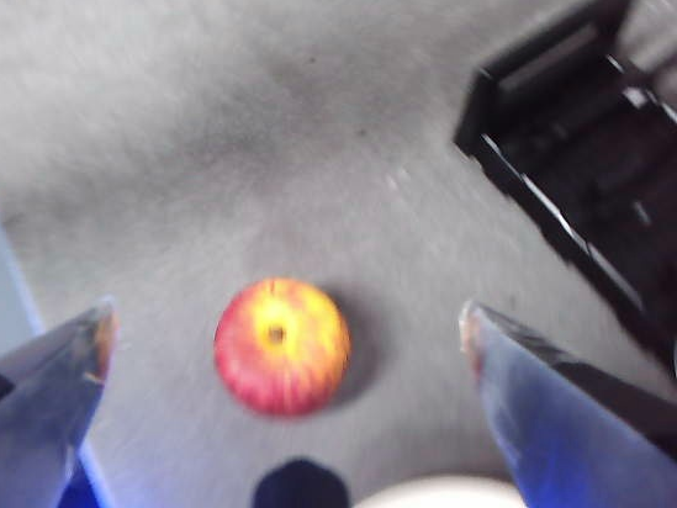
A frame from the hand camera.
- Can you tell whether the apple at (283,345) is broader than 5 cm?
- Yes
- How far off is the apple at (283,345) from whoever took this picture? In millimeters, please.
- Its depth is about 271 mm.
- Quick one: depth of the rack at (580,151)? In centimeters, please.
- Somewhere near 34.1 cm.
